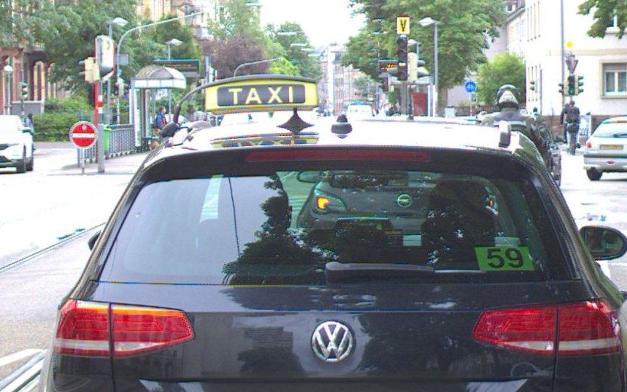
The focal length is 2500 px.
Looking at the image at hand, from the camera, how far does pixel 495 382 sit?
6.35 meters

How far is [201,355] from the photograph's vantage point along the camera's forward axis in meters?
6.39

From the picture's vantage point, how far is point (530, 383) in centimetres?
650

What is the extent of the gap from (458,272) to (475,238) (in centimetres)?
12

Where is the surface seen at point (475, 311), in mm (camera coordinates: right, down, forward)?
(421, 297, 6484)

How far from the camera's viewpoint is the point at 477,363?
6.40 metres

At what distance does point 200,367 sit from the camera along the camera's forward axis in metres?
6.46

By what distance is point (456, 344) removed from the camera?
21.1 feet

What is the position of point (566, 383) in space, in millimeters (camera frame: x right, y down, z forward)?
(656, 483, 6470)

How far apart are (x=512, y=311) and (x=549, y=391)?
23 cm

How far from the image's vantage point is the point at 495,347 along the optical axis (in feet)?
21.1

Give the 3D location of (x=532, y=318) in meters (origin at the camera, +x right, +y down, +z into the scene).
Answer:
(0.56, 0.31, 6.43)

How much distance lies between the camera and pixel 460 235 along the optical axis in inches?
256

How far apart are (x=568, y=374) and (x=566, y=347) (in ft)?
0.46

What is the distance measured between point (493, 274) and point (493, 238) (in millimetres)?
96

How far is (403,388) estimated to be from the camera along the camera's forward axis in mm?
6424
